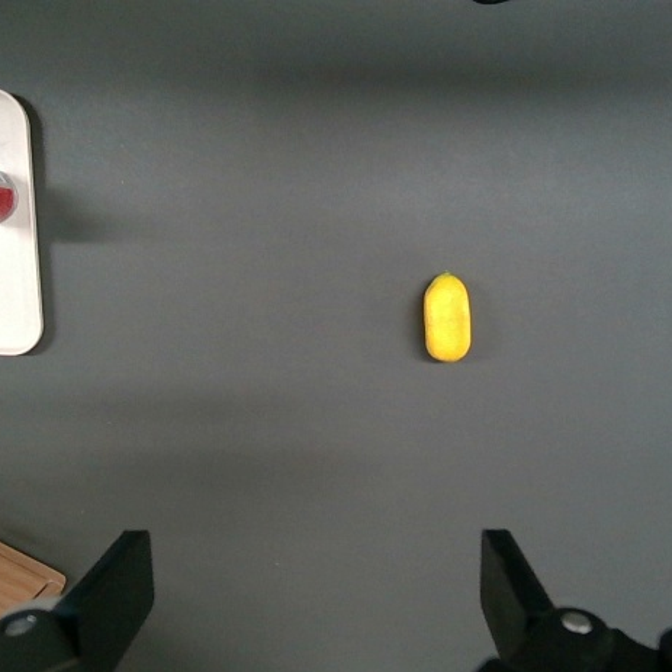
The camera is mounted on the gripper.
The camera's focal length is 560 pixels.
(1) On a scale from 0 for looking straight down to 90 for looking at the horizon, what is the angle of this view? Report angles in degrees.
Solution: about 9 degrees
